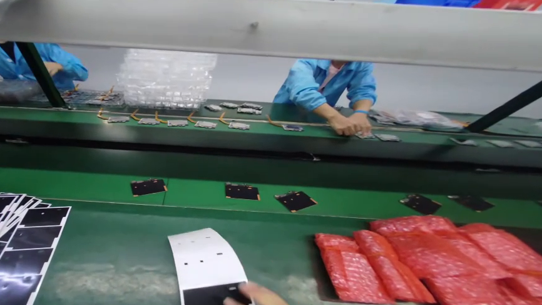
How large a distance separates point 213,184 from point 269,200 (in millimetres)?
164

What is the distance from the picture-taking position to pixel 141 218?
14.21 inches

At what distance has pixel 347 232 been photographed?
0.53 m

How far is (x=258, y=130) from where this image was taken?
3.108ft

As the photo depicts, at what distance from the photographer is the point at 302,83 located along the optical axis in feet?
3.73

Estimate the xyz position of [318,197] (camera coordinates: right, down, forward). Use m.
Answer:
(0.130, 0.175, 0.651)

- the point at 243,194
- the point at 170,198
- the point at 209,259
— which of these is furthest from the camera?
the point at 243,194

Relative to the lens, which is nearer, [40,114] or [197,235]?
[197,235]

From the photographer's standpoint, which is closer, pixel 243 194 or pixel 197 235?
pixel 197 235

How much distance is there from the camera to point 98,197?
1.206ft

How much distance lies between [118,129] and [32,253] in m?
0.65

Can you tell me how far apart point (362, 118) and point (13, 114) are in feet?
5.19

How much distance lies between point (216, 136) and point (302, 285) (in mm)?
674

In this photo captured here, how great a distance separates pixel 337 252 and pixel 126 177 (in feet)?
1.81

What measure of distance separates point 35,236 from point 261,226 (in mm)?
509

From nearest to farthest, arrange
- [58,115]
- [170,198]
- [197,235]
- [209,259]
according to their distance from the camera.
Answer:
[209,259]
[197,235]
[170,198]
[58,115]

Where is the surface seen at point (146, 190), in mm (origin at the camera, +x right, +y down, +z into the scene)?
(-315, 127, 441)

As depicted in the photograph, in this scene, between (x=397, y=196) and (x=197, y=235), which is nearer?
(x=197, y=235)

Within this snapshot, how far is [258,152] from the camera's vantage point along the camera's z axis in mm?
845

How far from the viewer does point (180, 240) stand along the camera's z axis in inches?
12.17

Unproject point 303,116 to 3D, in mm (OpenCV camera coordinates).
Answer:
(167, -279, 1417)

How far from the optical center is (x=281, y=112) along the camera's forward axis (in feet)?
4.70

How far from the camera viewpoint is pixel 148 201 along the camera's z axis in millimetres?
413
